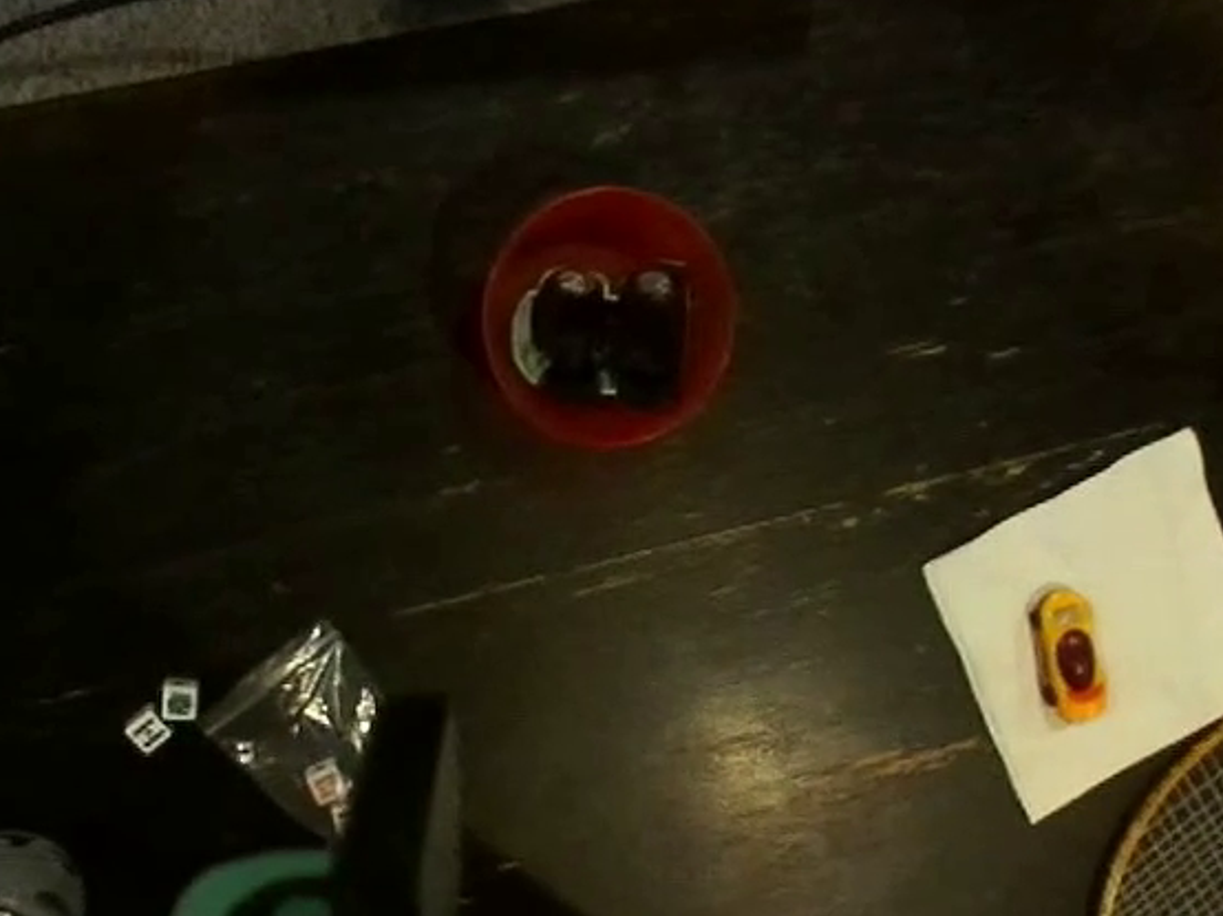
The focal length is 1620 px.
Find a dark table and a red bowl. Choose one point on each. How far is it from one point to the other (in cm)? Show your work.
Dark table: at (162, 265), depth: about 75.1 cm
Red bowl: at (605, 418), depth: about 76.4 cm
Offset in the image plane: about 21.8 cm
Depth offset = 76.4 - 75.1 = 1.3 cm
Straight-line distance = sqrt(offset in the image plane^2 + depth offset^2) = sqrt(21.8^2 + 1.3^2) = 21.8 cm
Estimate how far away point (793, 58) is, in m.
0.79
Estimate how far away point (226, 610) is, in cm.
78.4
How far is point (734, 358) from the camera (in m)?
0.81
